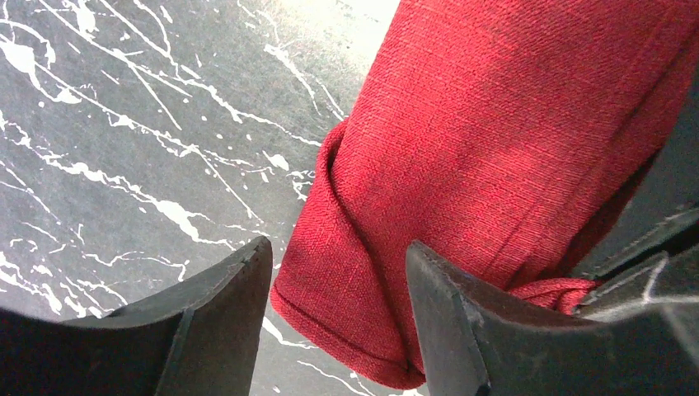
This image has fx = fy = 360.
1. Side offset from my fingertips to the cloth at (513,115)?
6.1 centimeters right
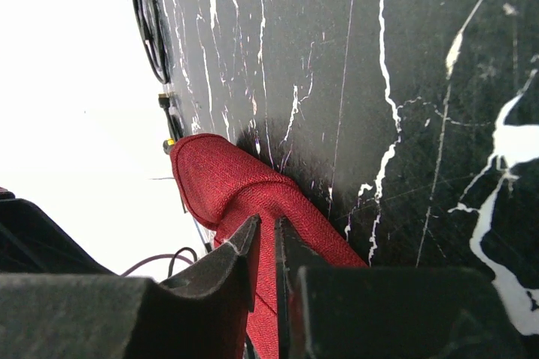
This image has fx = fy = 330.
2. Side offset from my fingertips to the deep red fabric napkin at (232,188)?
1.5 centimeters left
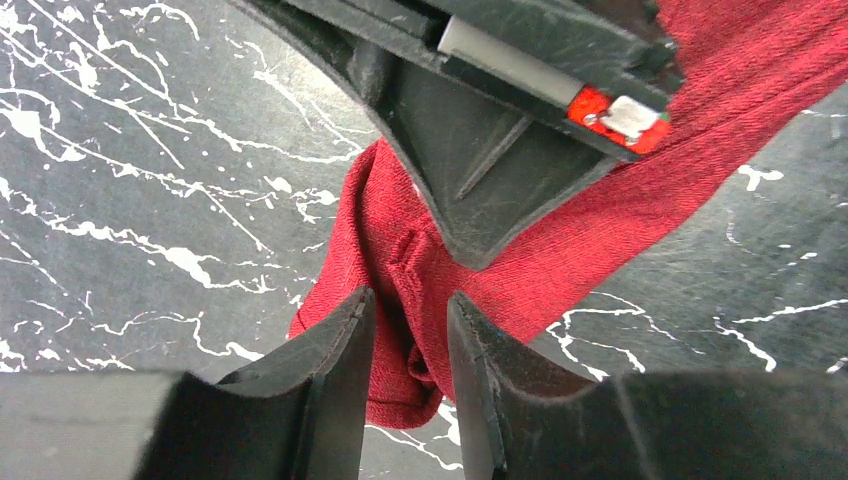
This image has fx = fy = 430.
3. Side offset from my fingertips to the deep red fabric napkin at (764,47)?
9.4 centimeters right
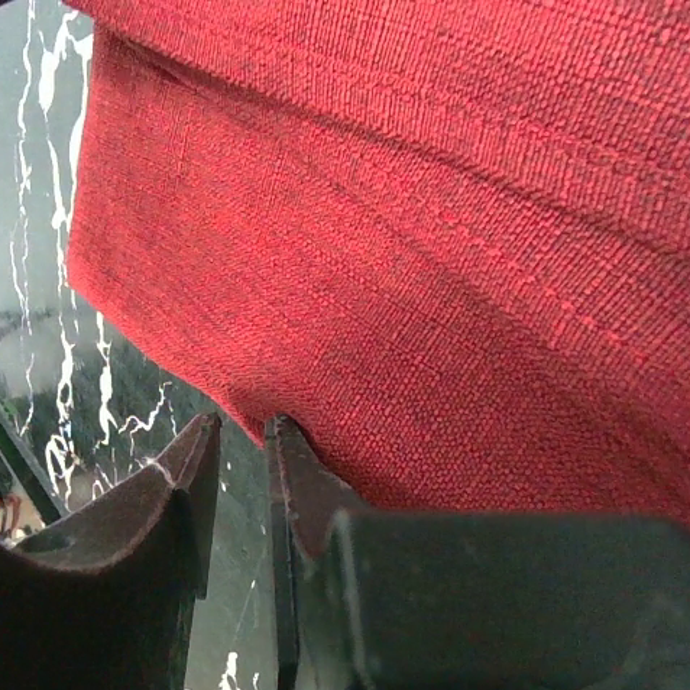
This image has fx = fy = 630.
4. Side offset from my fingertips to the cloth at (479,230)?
4.1 centimeters right
